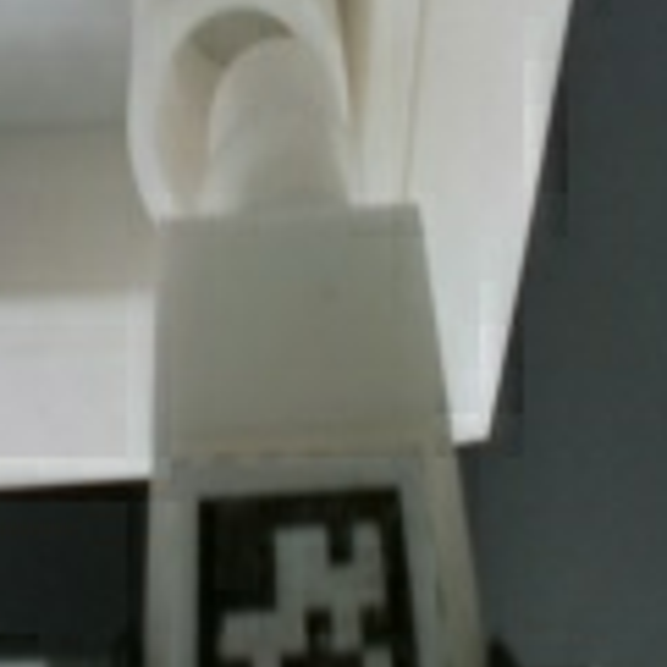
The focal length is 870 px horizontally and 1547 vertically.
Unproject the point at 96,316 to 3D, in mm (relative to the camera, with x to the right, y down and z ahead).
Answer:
(-40, -2, 144)

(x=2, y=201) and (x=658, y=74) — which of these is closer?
(x=2, y=201)

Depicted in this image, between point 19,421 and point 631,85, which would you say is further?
point 631,85

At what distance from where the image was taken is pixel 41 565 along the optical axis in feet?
0.713

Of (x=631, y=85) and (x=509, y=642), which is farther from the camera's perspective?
(x=509, y=642)

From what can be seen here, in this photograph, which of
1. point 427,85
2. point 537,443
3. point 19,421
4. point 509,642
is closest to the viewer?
point 427,85

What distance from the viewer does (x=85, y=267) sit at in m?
0.145

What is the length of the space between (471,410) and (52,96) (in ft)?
0.275

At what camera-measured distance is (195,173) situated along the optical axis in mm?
140

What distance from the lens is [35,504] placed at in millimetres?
207

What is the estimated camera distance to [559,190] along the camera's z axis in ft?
0.606

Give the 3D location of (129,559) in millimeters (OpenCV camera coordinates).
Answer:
(-52, 32, 220)

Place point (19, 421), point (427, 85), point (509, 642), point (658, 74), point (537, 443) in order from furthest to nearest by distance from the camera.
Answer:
point (509, 642)
point (537, 443)
point (658, 74)
point (19, 421)
point (427, 85)

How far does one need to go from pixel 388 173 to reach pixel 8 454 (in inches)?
2.94

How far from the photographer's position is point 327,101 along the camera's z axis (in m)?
0.121

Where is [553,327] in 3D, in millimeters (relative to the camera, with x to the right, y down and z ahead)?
(50, -1, 202)

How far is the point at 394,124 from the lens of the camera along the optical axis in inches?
5.24

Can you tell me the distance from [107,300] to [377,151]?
0.047 m

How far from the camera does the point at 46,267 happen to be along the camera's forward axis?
0.145 metres

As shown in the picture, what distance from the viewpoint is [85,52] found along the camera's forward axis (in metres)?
0.152

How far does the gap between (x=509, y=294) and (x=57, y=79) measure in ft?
0.271

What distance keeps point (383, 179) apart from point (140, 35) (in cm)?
4.0

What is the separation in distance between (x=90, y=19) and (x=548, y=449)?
0.127 m
